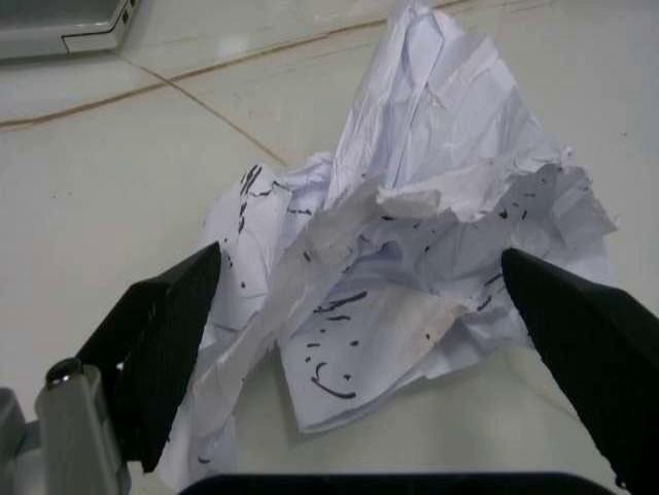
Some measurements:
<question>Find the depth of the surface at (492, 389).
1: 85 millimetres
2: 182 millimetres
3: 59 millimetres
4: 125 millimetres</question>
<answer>4</answer>
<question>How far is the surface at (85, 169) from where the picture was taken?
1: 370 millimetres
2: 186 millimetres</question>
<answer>2</answer>
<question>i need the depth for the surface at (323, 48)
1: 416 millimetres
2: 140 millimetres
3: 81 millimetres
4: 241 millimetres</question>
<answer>4</answer>
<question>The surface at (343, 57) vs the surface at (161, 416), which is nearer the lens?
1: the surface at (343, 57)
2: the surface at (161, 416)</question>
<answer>2</answer>
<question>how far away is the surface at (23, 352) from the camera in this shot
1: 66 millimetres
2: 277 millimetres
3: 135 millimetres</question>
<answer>3</answer>
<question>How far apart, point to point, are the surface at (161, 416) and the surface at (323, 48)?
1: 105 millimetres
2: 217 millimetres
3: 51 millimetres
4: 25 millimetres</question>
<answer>2</answer>
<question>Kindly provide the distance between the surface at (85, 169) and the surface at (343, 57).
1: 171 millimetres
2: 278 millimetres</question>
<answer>1</answer>
